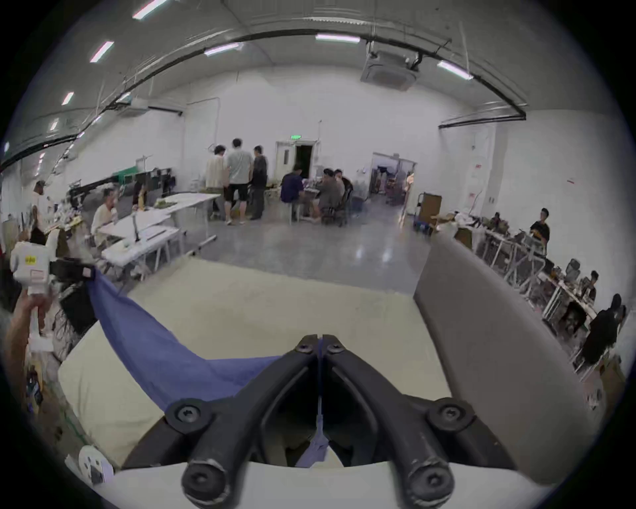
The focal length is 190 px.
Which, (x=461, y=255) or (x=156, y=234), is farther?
(x=156, y=234)

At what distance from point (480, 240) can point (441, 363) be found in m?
4.364

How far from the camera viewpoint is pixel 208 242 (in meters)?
2.790

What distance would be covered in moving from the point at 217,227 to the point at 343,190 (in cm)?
300.5

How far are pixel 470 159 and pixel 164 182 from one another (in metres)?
13.399

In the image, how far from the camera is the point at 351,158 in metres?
6.152

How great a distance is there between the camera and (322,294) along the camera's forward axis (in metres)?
1.207

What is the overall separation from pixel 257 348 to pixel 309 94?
7599 millimetres

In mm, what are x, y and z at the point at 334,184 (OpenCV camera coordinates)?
(363, -1562, 3988)

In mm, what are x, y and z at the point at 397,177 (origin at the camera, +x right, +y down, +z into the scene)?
(3136, -3047, 6608)

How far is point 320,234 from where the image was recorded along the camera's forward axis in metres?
3.766

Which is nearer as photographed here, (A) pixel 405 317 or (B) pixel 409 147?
(A) pixel 405 317

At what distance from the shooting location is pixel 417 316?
3.476 ft

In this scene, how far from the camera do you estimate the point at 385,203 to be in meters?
7.129

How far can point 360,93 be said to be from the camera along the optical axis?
5.001 metres

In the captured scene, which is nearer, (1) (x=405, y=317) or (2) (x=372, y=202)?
(1) (x=405, y=317)

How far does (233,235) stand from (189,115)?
7.409m

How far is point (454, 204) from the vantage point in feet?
20.804

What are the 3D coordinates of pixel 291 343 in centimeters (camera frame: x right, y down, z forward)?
(-12.6, 42.2, 83.3)

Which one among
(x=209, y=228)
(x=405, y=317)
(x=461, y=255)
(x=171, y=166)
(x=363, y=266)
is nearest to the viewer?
(x=461, y=255)

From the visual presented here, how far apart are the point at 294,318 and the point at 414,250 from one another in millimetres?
3418

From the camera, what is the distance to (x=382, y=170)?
657.5 cm

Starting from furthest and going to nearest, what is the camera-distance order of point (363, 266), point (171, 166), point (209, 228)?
point (171, 166)
point (209, 228)
point (363, 266)
